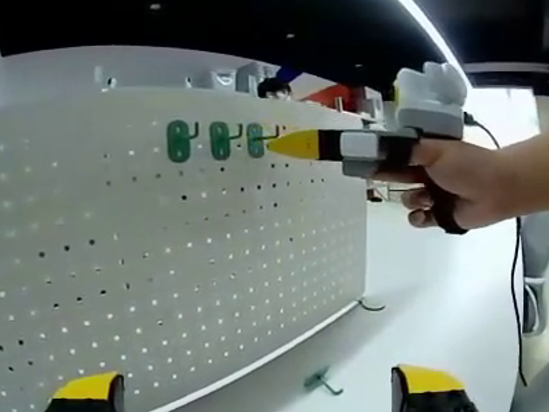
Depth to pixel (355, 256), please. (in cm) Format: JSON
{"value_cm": 53.0}

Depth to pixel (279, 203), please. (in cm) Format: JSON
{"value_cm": 38.2}

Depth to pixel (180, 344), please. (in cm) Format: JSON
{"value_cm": 28.9}

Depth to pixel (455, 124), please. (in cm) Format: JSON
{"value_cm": 21.7}

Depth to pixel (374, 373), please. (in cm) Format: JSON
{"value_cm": 33.1}

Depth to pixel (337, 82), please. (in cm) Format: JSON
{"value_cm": 447.0}

